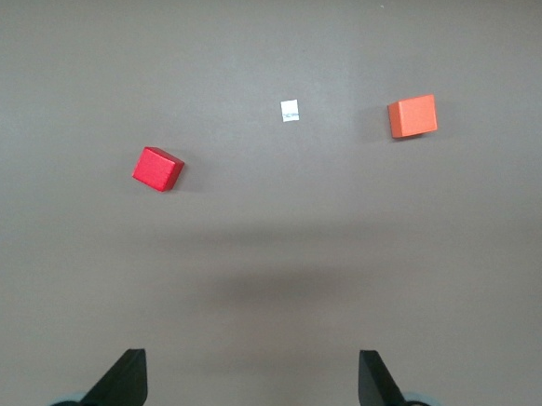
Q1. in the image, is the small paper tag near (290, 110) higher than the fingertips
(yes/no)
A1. Yes

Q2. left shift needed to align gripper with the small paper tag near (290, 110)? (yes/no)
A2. No

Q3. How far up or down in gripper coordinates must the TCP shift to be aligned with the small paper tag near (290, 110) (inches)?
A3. 7.7 inches up

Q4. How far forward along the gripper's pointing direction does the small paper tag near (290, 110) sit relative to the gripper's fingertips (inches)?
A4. 15.5 inches

